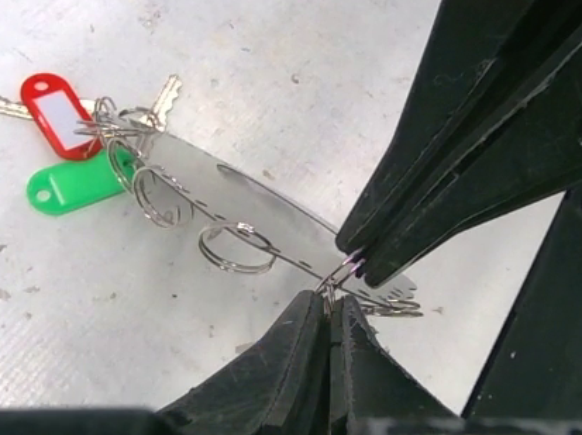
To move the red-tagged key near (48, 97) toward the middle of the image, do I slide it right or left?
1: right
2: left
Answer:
1: right
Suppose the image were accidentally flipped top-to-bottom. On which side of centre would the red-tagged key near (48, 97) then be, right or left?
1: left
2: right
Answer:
1: left
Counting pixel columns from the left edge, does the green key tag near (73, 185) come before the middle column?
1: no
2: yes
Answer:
2: yes
